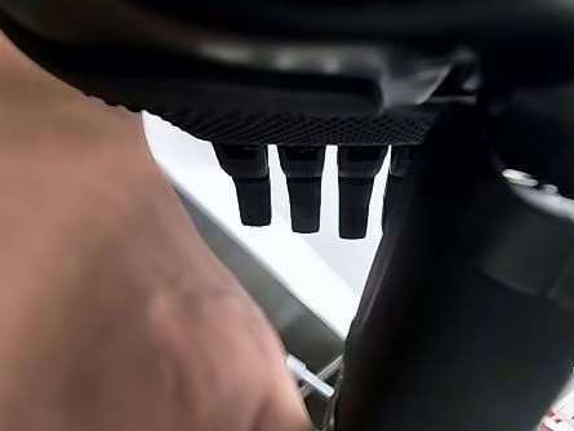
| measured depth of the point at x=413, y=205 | 0.051 m |
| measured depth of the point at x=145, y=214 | 0.104 m |
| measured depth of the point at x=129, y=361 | 0.086 m |
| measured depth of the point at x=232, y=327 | 0.093 m |
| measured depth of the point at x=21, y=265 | 0.093 m |
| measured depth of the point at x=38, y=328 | 0.088 m |
